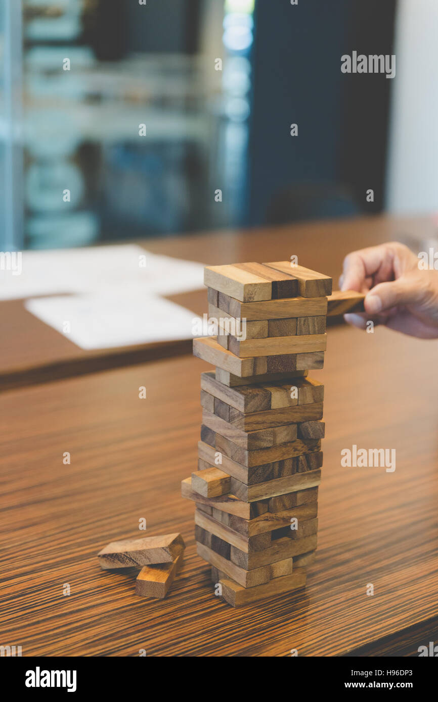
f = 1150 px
- the wooden block at pixel (273, 308) or point (437, 406) farther away: point (437, 406)
- foreground pick, point (73, 552) vs the white paper sheet at pixel (113, 318): point (73, 552)
- camera depth of point (76, 546) (mm): 845
- point (365, 542) depth (mm): 861
